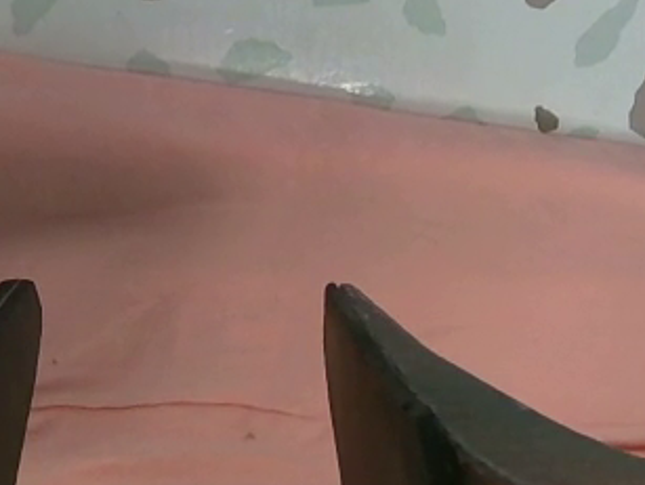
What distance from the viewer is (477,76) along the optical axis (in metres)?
0.213

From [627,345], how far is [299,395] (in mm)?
119

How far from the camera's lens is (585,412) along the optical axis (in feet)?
0.951

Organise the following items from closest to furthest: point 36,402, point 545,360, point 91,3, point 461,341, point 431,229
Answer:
point 91,3 < point 36,402 < point 431,229 < point 461,341 < point 545,360

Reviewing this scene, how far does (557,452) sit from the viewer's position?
8.0cm

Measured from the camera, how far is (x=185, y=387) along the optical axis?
0.215 m

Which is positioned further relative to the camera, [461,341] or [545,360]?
[545,360]

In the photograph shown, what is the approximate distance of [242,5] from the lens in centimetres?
17.7

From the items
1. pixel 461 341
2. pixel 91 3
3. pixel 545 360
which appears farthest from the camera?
pixel 545 360

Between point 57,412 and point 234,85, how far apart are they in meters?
0.092

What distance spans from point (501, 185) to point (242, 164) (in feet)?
0.257

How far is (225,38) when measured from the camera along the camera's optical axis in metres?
0.179

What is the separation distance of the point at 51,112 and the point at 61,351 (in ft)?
0.196

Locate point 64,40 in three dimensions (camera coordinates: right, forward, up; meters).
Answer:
(-0.054, 0.163, 0.042)

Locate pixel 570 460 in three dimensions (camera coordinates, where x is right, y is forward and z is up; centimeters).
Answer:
(2.1, 7.7, -1.9)

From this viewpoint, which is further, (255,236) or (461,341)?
(461,341)

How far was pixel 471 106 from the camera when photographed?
0.216 metres

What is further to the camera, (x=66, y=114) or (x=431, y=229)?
(x=431, y=229)

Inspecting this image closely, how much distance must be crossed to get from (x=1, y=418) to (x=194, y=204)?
84 millimetres

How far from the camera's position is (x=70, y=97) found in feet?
0.548

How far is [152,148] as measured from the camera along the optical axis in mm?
179

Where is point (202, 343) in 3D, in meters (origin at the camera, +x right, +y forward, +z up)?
(-0.031, 0.211, -0.026)

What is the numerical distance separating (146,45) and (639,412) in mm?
223
